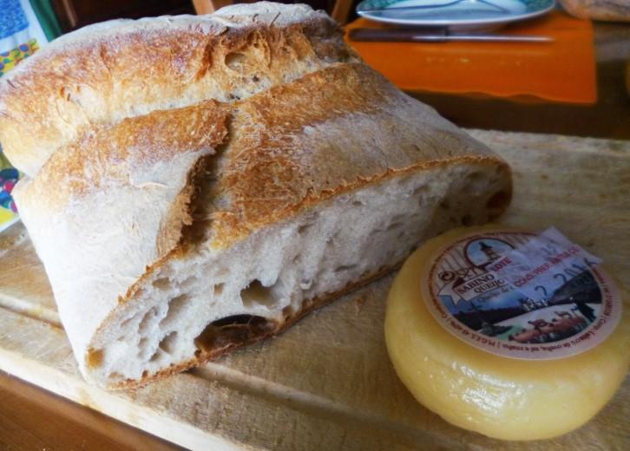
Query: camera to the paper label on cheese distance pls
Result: 321 mm
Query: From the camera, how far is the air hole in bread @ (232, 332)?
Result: 363 mm
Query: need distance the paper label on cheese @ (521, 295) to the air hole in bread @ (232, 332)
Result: 131 mm
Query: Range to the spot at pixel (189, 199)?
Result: 323 mm
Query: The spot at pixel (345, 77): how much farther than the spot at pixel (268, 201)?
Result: 59 mm
